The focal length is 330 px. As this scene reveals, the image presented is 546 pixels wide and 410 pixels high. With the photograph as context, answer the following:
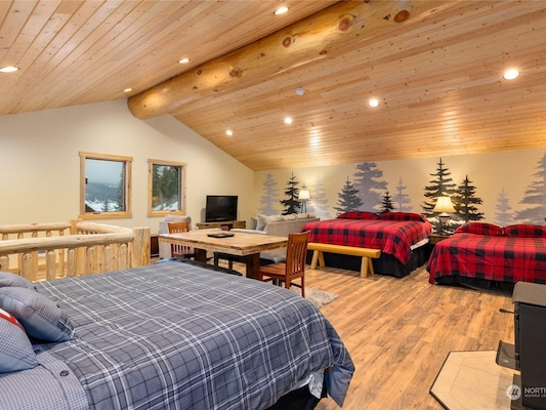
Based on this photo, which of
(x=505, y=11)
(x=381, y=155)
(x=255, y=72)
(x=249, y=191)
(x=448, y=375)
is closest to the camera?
(x=448, y=375)

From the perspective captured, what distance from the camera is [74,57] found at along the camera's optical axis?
9.96 feet

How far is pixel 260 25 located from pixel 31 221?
4.74 meters

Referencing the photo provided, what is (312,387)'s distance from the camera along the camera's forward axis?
6.03 ft

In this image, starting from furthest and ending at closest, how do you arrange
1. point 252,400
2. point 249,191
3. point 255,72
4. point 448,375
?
1. point 249,191
2. point 255,72
3. point 448,375
4. point 252,400

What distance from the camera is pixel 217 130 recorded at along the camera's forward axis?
24.6 ft

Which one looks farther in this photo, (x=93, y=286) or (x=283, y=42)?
(x=283, y=42)

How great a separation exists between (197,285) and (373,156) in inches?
237

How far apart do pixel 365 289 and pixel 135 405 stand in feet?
13.0

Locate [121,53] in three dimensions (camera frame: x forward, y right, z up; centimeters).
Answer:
(337, -158, 157)

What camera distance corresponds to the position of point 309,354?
1.75 metres

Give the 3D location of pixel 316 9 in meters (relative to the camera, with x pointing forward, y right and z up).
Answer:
(3.60, 0.45, 2.08)

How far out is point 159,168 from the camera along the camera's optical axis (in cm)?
723

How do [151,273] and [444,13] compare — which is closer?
[151,273]

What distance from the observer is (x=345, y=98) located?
213 inches

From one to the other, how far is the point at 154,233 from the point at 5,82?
166 inches

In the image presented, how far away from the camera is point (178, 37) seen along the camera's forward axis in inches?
131

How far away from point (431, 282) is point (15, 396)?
16.7 ft

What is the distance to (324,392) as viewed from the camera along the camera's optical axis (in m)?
1.93

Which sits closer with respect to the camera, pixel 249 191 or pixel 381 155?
pixel 381 155

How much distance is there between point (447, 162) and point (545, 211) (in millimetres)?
1711

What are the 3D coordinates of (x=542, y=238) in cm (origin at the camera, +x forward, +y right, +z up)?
(532, 406, -50)

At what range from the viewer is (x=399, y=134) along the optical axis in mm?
6203
